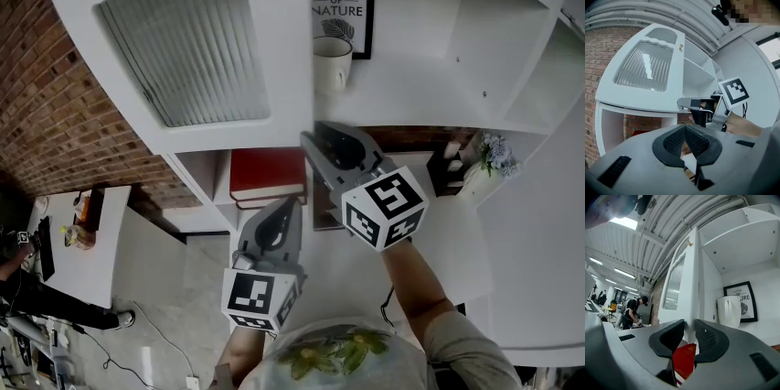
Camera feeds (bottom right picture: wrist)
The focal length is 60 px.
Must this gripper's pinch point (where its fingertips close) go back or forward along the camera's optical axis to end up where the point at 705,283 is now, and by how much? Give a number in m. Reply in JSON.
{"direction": "forward", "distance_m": 0.044}

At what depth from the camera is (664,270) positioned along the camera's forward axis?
6.276 ft

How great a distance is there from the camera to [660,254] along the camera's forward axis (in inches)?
47.85

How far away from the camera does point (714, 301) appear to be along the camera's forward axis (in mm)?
168

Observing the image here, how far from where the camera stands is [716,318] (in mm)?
157

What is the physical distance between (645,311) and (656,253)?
1.97 metres

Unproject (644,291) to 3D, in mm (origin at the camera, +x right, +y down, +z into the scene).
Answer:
(-2707, -92, 3837)

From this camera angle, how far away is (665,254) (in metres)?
1.42

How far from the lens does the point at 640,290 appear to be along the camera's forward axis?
3805 mm

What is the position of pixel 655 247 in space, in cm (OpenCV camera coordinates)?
(-83.8, -131.9, 138.4)

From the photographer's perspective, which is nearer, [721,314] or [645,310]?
[721,314]

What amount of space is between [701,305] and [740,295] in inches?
9.95

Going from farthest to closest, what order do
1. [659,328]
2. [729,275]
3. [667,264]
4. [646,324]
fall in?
[646,324] → [667,264] → [729,275] → [659,328]

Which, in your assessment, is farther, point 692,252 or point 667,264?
point 667,264

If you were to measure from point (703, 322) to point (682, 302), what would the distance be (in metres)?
0.06

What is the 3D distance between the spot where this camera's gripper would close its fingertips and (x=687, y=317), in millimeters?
7

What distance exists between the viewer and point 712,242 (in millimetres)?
167

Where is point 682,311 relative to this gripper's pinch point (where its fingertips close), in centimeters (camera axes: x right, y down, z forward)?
(-0.7, -0.9, 2.0)

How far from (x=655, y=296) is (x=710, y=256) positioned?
230.2 centimetres

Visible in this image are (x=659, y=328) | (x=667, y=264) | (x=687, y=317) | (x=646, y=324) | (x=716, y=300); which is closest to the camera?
(x=659, y=328)

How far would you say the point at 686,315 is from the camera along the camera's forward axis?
0.11m

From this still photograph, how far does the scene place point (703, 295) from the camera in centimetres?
13.5

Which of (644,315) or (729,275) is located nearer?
(729,275)

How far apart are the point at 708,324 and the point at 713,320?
0.08 metres

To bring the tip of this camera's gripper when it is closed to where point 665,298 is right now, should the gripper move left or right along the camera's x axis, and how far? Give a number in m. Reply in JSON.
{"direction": "left", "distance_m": 0.098}

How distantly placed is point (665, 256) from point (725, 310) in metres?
1.82

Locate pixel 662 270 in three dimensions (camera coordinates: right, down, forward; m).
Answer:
(-0.650, -0.699, 1.796)
